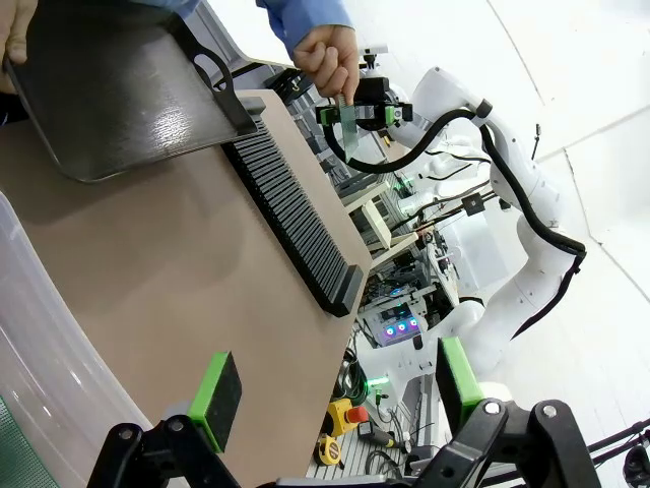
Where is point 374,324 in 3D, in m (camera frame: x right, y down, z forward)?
(0.402, 0.612, 2.936)

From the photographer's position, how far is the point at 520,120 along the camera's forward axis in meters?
3.515

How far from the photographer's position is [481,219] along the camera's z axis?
8.118ft

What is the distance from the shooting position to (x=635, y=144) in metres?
3.146

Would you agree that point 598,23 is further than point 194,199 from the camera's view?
Yes

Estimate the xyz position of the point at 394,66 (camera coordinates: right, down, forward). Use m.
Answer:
(0.760, -1.986, 3.630)

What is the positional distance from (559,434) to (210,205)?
1.789ft

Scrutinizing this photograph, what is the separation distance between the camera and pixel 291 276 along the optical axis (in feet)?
2.236

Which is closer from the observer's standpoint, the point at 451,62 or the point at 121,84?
the point at 121,84

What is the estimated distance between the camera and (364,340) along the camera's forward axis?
3.579 feet

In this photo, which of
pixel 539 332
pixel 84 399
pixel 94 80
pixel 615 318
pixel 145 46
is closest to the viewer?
pixel 84 399

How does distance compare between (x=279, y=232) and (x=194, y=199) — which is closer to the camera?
(x=194, y=199)

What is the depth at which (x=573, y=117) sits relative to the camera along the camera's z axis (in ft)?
10.811

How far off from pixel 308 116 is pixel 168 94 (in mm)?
3364

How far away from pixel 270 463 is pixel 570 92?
4412 mm

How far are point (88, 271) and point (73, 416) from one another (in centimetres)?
14.8

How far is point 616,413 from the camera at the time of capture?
6.354ft

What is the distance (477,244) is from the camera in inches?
97.68

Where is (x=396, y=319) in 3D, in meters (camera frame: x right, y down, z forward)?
(0.580, 0.567, 2.904)

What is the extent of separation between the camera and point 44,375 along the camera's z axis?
0.791 feet

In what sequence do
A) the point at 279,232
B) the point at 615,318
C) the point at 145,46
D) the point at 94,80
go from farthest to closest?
the point at 615,318 > the point at 279,232 > the point at 145,46 > the point at 94,80

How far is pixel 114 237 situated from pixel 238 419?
0.266 m

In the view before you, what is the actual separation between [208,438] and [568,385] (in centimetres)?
332.7
